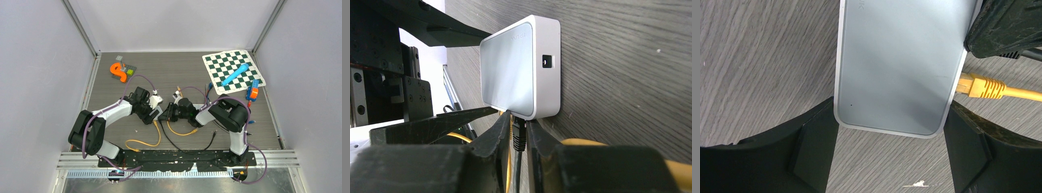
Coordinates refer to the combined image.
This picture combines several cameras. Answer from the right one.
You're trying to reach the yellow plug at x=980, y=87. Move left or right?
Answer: Going by the photo, right.
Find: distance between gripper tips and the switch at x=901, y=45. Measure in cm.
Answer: It measures 5.2 centimeters.
